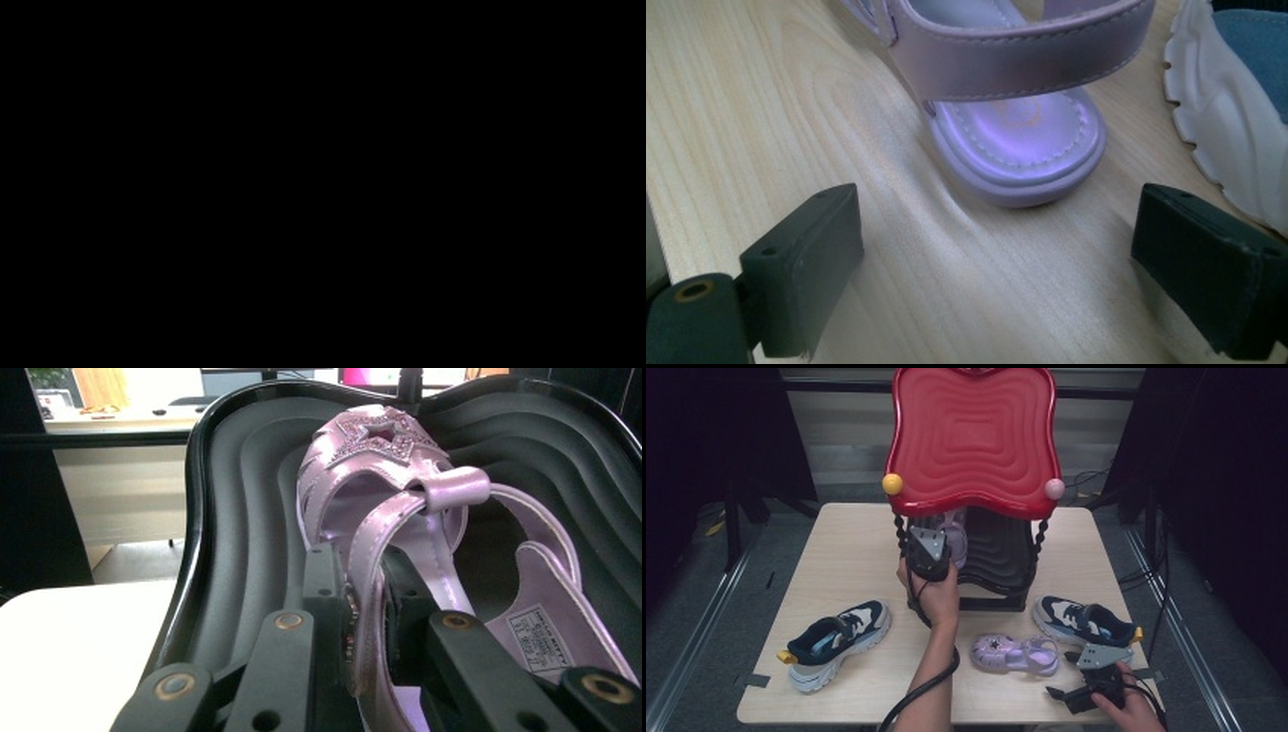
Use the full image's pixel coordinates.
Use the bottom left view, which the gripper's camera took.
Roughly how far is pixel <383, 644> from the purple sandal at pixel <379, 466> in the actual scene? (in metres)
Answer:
roughly 0.061 metres
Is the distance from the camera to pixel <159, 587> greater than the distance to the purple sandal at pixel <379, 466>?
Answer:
Yes.
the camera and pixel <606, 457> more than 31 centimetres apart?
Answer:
No.
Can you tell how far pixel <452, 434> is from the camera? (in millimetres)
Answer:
Roughly 220 millimetres.
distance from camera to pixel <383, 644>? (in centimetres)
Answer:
Looks like 8.4 centimetres.
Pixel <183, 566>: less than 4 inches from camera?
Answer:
No.
